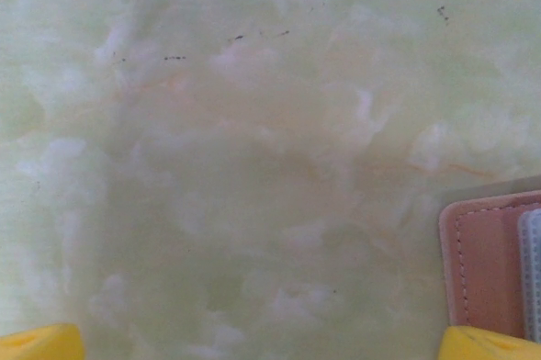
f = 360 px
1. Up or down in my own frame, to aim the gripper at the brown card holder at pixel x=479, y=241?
up
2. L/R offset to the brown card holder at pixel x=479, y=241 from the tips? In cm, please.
right 5.6 cm
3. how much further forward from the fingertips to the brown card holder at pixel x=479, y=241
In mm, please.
approx. 8 mm
